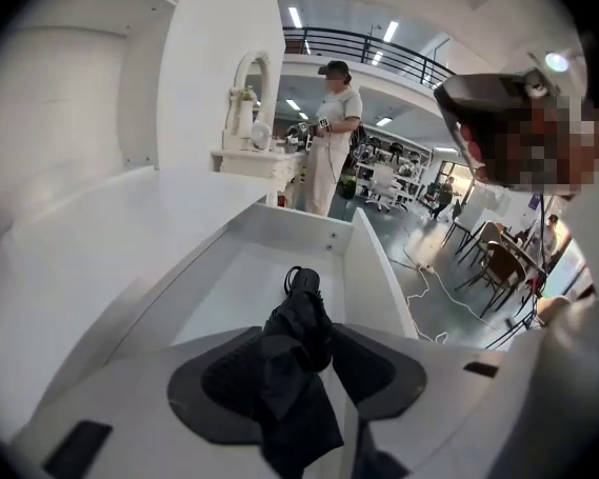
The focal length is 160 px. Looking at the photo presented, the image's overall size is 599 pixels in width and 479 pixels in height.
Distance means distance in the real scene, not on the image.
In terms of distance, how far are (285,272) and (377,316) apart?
0.591 feet

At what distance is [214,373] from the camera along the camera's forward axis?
0.049 metres

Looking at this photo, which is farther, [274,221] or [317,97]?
[317,97]

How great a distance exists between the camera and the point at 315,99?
3575 millimetres

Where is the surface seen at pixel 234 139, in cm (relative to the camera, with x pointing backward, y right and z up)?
(-93.6, -44.1, 68.6)

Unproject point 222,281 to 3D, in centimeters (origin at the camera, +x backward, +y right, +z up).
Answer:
(-24.6, -12.9, -7.1)

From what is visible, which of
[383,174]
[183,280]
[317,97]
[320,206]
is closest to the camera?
[183,280]

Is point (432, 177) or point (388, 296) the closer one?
point (388, 296)

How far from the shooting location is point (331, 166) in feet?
4.331

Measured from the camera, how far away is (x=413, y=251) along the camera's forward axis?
1.827 m

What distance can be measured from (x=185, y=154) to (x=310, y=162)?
3.459ft

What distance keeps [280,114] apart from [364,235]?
544.4cm

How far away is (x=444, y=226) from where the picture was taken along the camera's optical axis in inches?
115.70

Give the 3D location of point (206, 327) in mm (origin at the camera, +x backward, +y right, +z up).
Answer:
(-178, -125, -119)

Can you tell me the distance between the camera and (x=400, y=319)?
0.356ft

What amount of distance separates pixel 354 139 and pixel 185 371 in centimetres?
168.9

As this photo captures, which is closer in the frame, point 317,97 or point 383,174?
point 383,174

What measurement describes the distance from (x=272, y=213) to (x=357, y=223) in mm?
180

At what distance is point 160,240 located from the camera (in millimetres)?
131

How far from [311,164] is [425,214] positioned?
380.9cm

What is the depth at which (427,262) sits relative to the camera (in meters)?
1.631

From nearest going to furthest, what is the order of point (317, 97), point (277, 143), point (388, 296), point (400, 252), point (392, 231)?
point (388, 296)
point (277, 143)
point (400, 252)
point (392, 231)
point (317, 97)

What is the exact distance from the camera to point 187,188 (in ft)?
0.834
